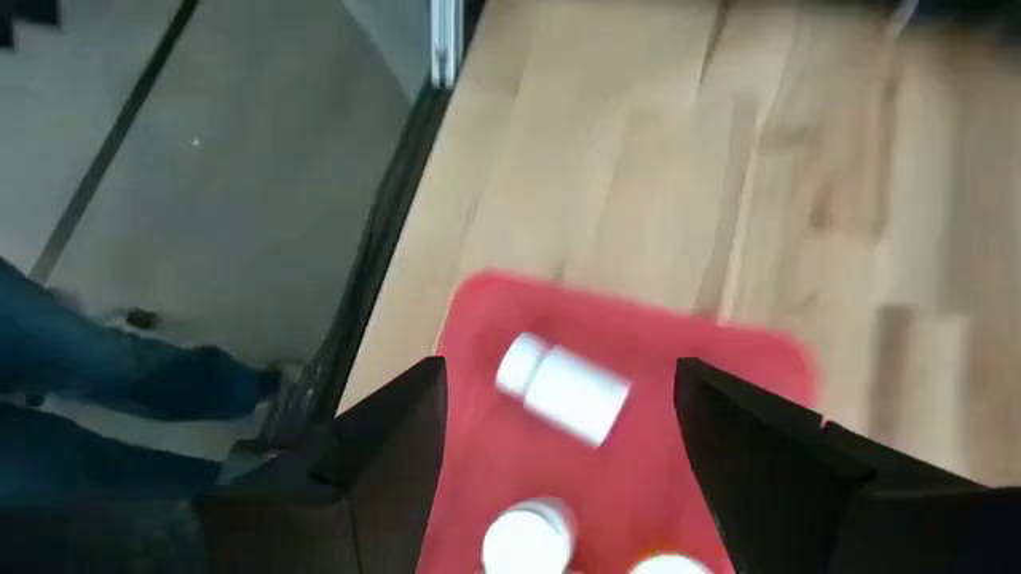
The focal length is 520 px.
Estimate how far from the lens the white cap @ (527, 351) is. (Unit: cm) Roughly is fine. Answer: 30 cm
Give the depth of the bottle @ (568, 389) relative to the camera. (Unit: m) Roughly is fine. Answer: 0.29 m
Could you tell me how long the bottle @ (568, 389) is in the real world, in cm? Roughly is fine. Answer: 7 cm
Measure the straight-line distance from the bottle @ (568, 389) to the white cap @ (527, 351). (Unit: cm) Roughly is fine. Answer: 3 cm
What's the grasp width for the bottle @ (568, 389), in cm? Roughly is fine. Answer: 4 cm
